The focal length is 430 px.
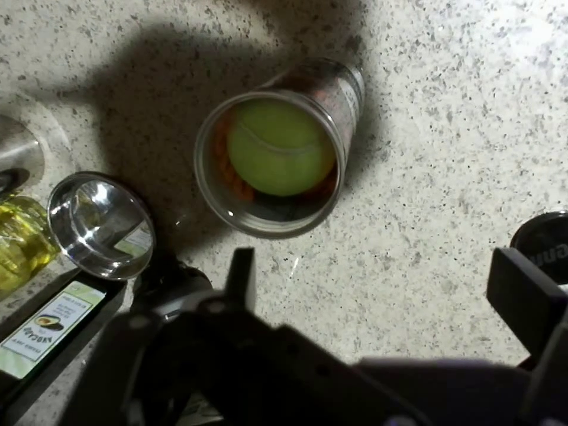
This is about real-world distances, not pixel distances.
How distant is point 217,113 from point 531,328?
15.7cm

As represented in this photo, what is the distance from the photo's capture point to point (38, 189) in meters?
0.521

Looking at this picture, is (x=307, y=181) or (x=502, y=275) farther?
(x=307, y=181)

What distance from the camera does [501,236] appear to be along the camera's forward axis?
42.1 centimetres

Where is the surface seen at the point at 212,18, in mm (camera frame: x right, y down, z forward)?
(-66, -178, 397)

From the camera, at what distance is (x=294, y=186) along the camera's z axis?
0.240 meters

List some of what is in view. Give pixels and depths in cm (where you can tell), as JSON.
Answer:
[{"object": "yellow-green tennis ball", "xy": [279, 147], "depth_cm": 22.7}, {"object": "flat round black lid", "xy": [561, 245], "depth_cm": 40.4}, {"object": "tall clear cylindrical tube", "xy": [336, 89]}]

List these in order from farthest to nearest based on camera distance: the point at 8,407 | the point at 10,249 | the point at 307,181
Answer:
the point at 10,249
the point at 8,407
the point at 307,181

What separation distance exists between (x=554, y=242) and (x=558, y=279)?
41 mm

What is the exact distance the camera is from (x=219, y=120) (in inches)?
8.45

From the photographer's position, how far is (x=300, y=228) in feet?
0.741

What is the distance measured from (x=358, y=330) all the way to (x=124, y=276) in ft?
0.923

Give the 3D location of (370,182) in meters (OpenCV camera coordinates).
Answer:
(0.085, -0.030, 0.427)

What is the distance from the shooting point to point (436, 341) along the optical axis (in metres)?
0.487

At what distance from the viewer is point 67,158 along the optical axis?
1.627ft

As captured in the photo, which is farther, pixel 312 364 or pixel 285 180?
pixel 285 180

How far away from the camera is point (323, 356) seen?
8.9 cm

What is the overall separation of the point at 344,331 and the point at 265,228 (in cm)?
31.8
